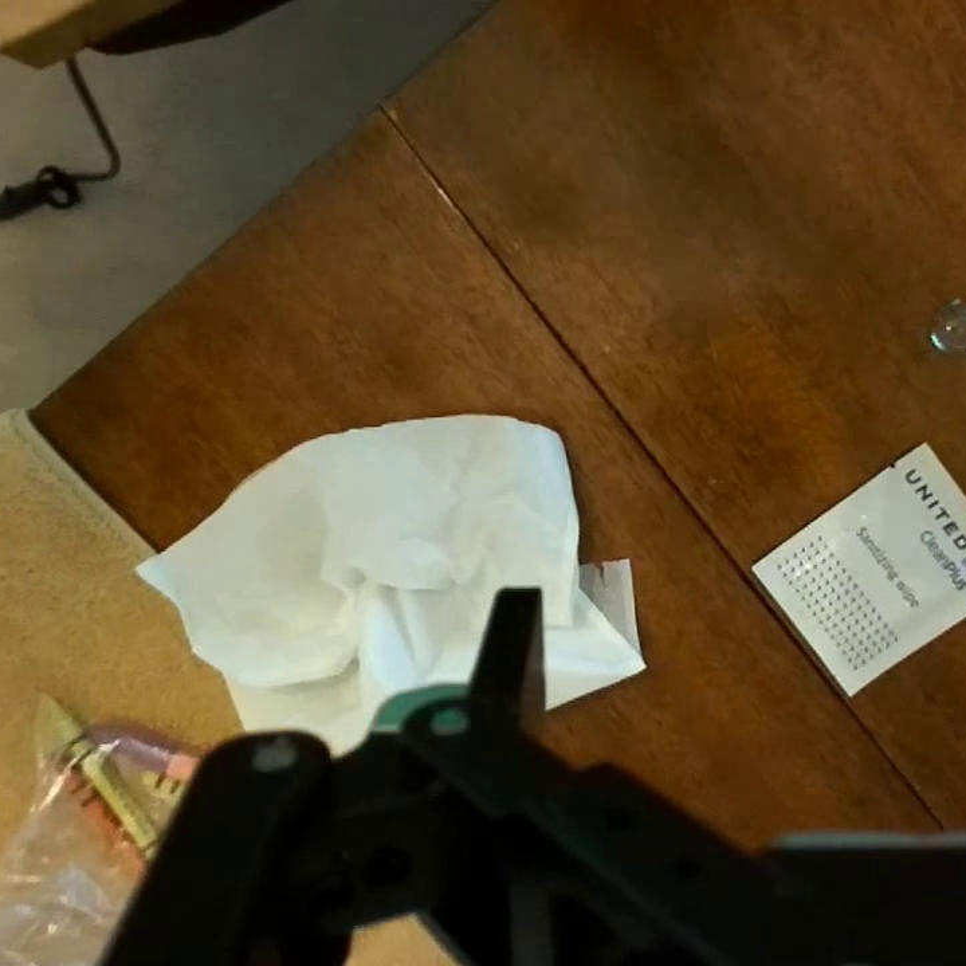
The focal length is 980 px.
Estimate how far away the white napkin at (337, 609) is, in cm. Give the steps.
Real span ≈ 15.1 cm
Opposite edges: (204, 660), (577, 518)
Span in pixels = √((577 - 204)² + (660 - 518)²) = 399 px
Distance = focal length × real span / span in pixels = 980 × 15.1 / 399 = 37.1 cm
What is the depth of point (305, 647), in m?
0.37
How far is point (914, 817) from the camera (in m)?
0.38
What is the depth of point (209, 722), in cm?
40.2
